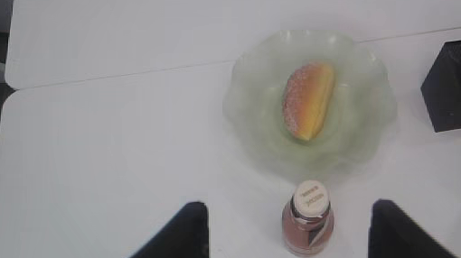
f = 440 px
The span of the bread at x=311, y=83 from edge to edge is 5.9 cm.
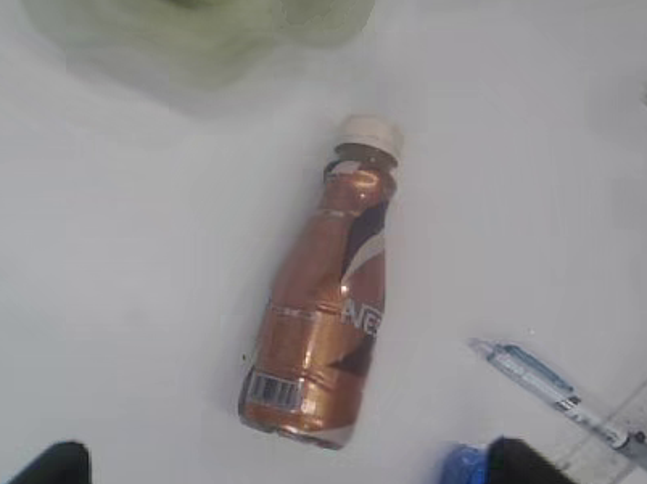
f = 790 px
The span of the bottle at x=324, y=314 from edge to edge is 5.0 cm.
